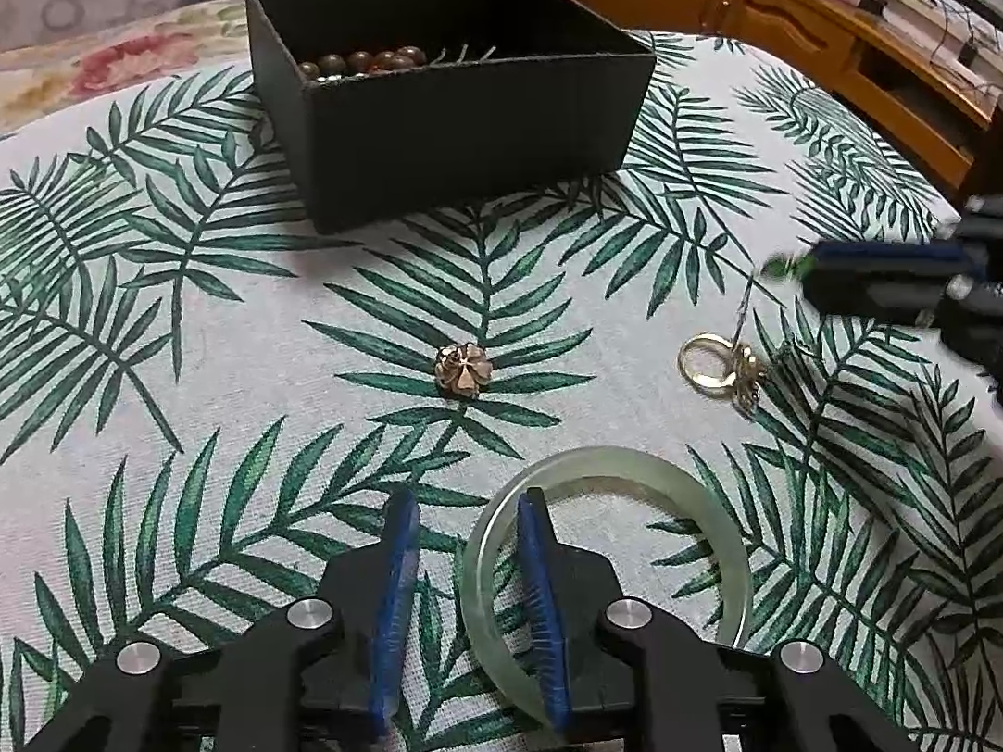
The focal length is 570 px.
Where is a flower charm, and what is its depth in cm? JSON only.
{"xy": [462, 367], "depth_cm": 15.1}
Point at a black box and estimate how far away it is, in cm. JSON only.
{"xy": [380, 145], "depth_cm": 16.1}
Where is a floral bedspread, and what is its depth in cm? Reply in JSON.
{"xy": [92, 400], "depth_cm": 13.6}
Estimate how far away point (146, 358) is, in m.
0.146
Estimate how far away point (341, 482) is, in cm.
13.3
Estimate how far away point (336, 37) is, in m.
0.231
